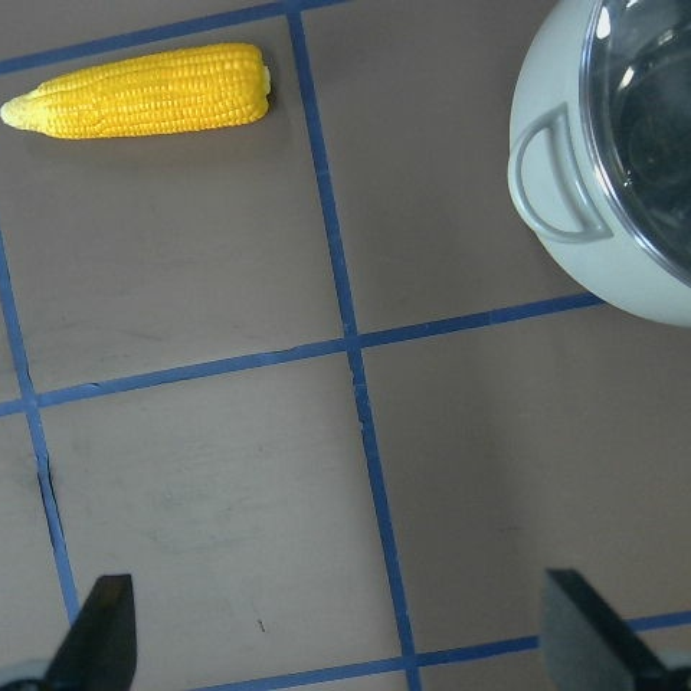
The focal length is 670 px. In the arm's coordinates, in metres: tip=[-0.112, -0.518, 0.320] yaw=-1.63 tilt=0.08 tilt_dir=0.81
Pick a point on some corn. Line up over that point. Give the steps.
Corn: at (187, 89)
Going straight down, the gripper lands at: (326, 404)
Error right in the image ≈ -0.087 m
Error up in the image ≈ 0.208 m
Image right, in the arm's axes = (cos(yaw), sin(yaw)) = (cos(-1.63), sin(-1.63)) = (-0.059, -0.998)
Image up, in the arm's axes = (-sin(yaw), cos(yaw)) = (0.998, -0.059)
Move = error right × image right + error up × image up = -0.087 × (-0.059, -0.998) + 0.208 × (0.998, -0.059) = (0.213, 0.075) m
Goal = tip + move = (-0.112, -0.518) + (0.213, 0.075) = (0.101, -0.443) m
Length of the move = √(0.213² + 0.075²) = 0.226 m
Lined up already (within 0.02 m)? 0.226 ≥ 0.02, so no
